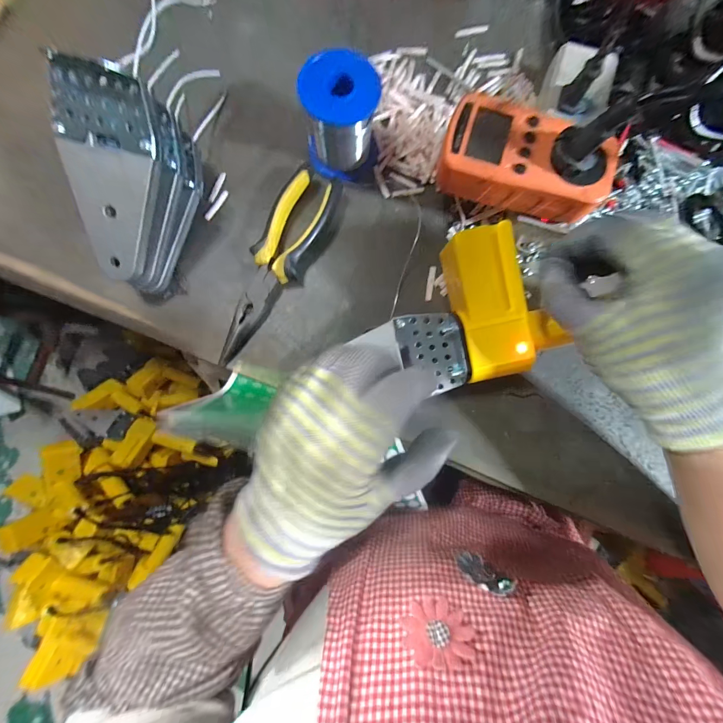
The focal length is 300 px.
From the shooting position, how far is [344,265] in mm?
279

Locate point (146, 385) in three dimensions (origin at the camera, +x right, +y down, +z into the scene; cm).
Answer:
(-56.2, 6.3, 79.7)

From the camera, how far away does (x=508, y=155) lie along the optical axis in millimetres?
228

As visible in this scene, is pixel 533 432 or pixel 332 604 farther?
pixel 533 432

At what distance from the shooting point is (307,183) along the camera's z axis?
0.273 m

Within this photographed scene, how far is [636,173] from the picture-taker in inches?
11.50

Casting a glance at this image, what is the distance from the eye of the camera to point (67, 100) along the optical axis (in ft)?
0.641

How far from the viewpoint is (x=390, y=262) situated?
0.279 meters

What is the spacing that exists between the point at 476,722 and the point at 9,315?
1.507 meters

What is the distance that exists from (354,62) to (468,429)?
0.994 feet

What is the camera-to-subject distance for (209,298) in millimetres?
268

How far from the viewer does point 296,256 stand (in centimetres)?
25.8

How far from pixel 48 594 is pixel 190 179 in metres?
0.972

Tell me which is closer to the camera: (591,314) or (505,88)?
(591,314)

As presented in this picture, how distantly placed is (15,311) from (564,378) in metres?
1.518

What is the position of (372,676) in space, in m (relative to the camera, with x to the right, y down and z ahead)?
(0.006, 0.163, 0.158)

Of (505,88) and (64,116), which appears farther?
(505,88)

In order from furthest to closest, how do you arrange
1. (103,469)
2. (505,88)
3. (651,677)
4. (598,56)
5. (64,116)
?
1. (103,469)
2. (505,88)
3. (598,56)
4. (64,116)
5. (651,677)

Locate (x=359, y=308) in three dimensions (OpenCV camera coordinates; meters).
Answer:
(-0.002, -0.049, 0.277)

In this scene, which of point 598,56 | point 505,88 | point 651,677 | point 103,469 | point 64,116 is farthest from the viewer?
point 103,469

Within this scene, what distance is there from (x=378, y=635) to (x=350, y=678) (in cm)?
2.4

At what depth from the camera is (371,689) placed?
15.3 cm

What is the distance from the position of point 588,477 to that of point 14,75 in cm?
65.4
